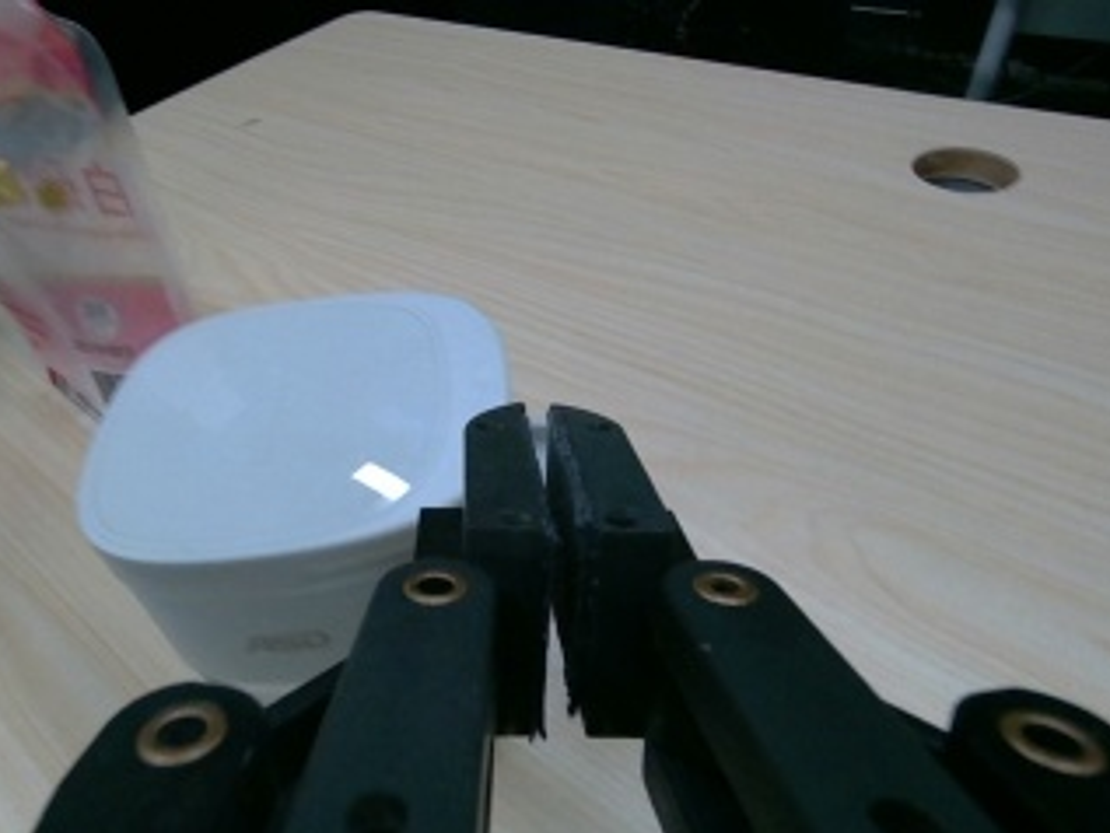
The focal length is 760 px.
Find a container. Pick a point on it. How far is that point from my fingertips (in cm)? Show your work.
Where the fingertips would meet: pixel (532, 463), depth: about 11.2 cm
Container: pixel (288, 435), depth: about 15.4 cm
Forward = object depth - fingertip depth = 15.4 - 11.2 = 4.2 cm
Right of the fingertips: about -4.6 cm
Down from the fingertips: about -0.3 cm
Total distance = sqrt(forward^2 + right^2 + down^2) = sqrt(4.2^2 + (-4.6)^2 + (-0.3)^2) = 6.2 cm
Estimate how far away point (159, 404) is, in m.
0.165
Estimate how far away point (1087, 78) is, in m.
1.494
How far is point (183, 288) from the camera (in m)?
0.268
